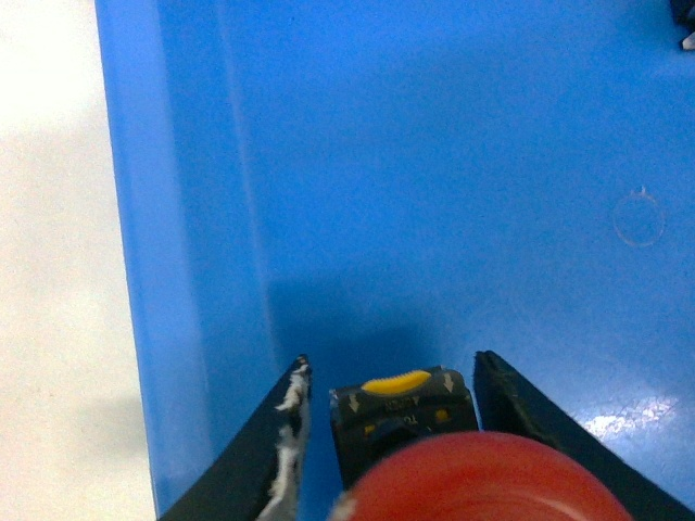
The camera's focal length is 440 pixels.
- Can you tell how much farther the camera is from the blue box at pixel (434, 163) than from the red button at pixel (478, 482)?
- 0.076 m
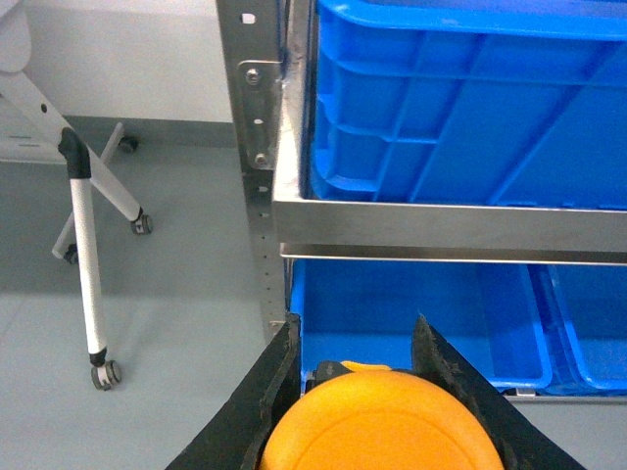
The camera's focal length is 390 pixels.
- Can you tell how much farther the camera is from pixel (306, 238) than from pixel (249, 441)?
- 0.281 m
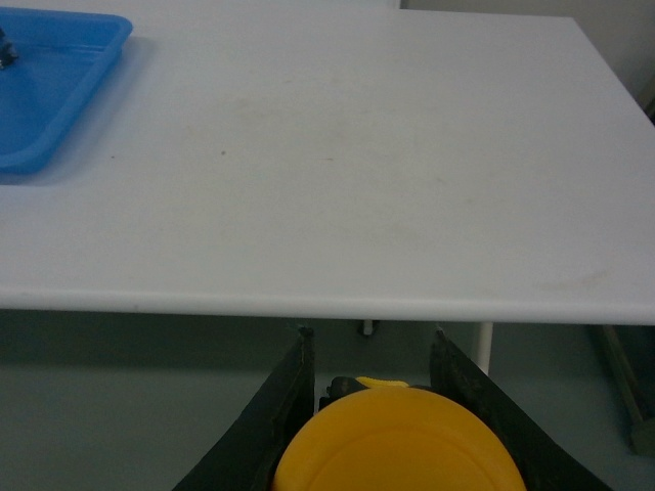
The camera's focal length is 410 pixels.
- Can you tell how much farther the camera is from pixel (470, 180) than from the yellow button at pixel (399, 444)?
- 0.319 m
